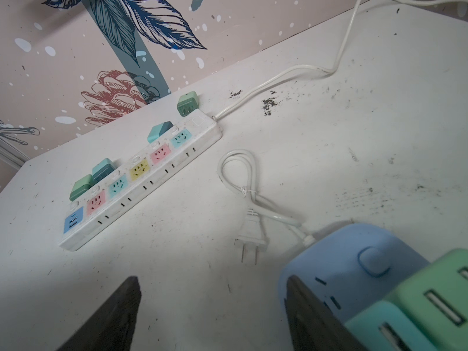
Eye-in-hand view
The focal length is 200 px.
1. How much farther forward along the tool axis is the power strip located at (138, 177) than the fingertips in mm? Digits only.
215
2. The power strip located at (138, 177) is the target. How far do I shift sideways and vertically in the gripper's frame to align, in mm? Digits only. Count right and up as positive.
-114, -60
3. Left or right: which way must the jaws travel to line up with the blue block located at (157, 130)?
left
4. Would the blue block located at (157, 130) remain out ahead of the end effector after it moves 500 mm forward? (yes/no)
No
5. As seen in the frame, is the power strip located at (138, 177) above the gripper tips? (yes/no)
Yes
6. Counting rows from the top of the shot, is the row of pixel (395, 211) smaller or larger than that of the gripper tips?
Smaller
